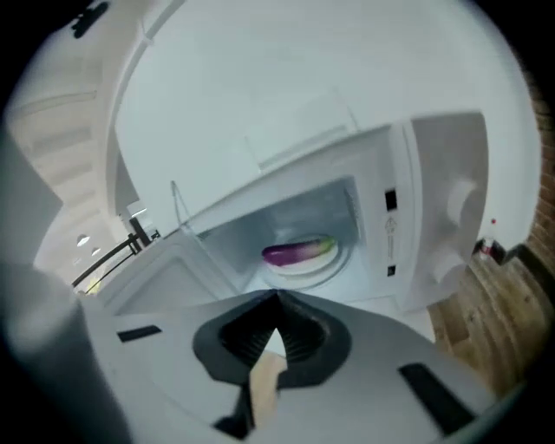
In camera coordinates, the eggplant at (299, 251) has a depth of 27.1 cm.
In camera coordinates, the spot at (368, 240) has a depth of 13.9 cm.
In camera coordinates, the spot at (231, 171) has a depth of 50.4 cm.
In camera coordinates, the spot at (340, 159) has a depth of 10.6 cm.
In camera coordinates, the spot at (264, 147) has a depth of 41.2 cm.
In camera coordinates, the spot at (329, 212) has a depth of 38.7 cm.
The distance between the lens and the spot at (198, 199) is 64.2 cm.
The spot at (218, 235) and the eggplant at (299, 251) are 18.2 cm apart.
